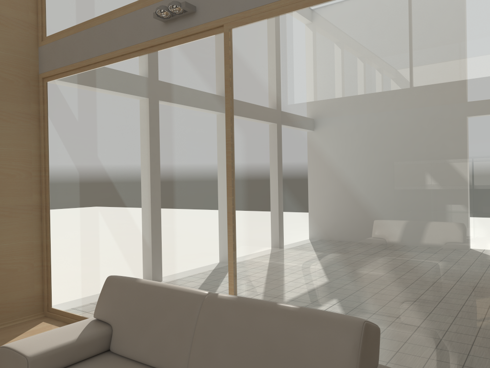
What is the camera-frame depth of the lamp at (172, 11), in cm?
340.8
